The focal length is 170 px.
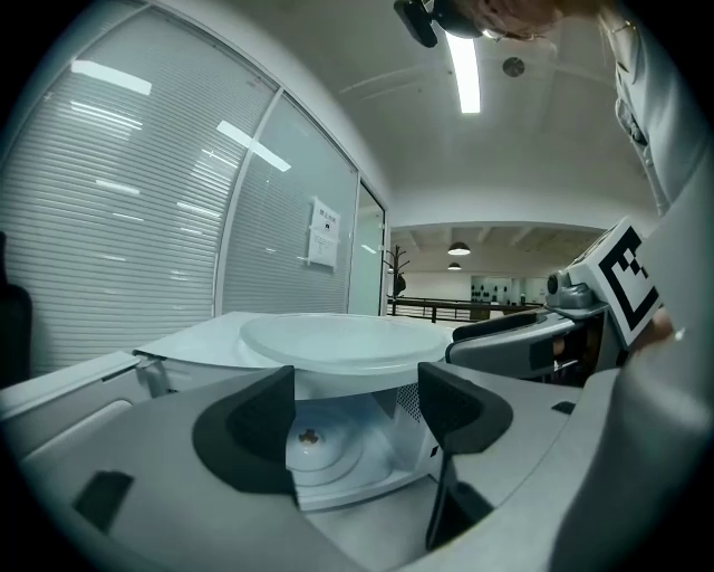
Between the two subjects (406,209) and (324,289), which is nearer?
(324,289)

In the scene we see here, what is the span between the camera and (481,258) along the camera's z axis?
3.687m

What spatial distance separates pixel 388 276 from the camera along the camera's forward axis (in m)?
2.351

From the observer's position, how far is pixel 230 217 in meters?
0.607

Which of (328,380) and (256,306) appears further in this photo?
(256,306)

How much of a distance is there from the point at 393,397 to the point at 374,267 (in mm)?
1867

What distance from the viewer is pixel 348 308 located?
1.507 meters

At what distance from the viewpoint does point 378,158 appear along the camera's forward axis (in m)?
1.996

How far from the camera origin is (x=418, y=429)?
181 mm

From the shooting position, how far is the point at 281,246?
0.876 m

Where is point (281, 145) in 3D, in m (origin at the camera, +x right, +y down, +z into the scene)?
(-0.461, -0.817, 0.784)

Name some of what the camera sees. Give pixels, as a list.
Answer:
- small hub [308,439]

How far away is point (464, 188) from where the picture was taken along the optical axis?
193.5cm

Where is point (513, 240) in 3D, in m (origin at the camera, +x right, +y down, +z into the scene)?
(3.886, -1.060, 3.281)

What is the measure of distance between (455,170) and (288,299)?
8.979 ft

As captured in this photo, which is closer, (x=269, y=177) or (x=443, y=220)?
(x=269, y=177)

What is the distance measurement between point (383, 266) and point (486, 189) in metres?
1.826

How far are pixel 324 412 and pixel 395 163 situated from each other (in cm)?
317.2
